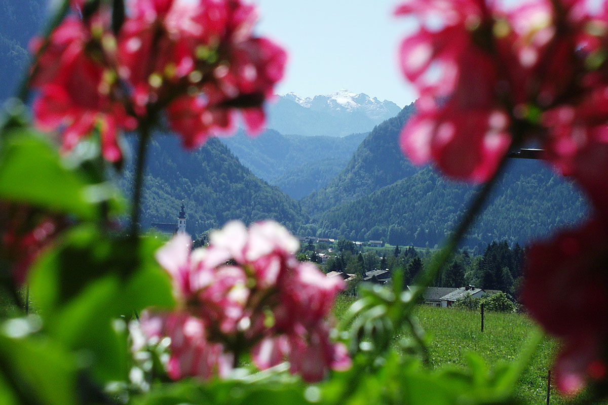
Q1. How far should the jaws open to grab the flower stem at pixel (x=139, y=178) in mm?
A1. Close to 3 millimeters.

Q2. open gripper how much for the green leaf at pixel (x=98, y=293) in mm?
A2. 58 millimeters or so.

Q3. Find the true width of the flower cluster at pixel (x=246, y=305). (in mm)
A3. Somewhere near 85 millimeters.

